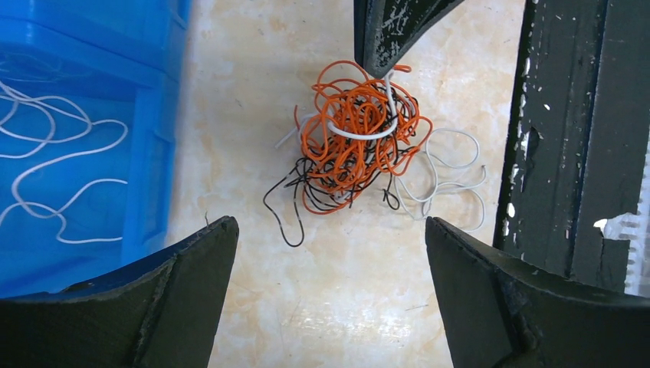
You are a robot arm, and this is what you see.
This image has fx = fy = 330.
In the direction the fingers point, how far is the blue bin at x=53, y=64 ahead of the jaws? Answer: The blue bin at x=53, y=64: 8.4cm.
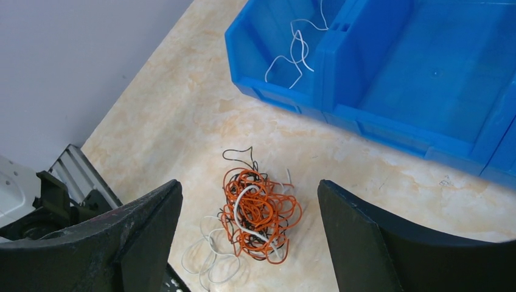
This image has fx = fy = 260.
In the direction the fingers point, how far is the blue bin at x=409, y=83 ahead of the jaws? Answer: The blue bin at x=409, y=83: 18.3cm.
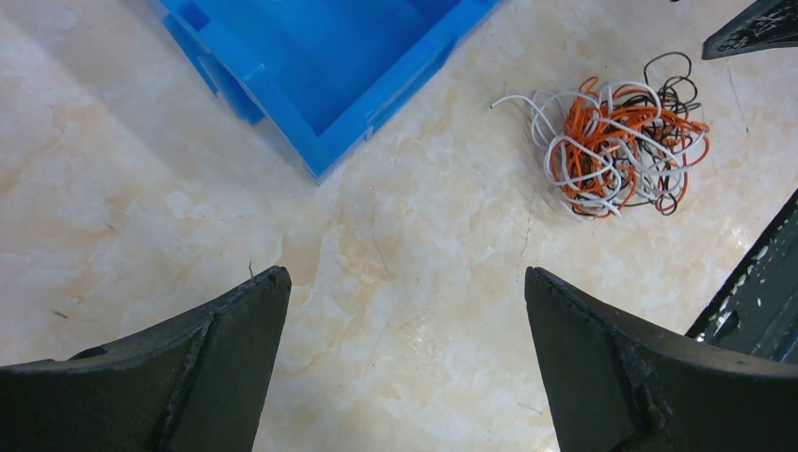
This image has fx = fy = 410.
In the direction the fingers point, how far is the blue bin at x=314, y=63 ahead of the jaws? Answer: The blue bin at x=314, y=63: 17.1cm.
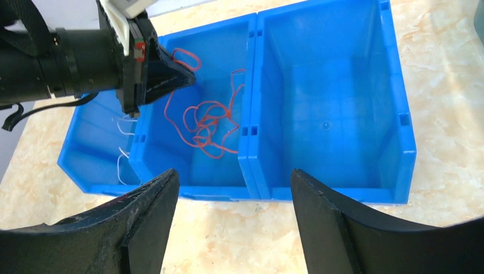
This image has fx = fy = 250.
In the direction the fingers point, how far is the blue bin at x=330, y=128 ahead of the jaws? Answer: The blue bin at x=330, y=128: 15.8cm.
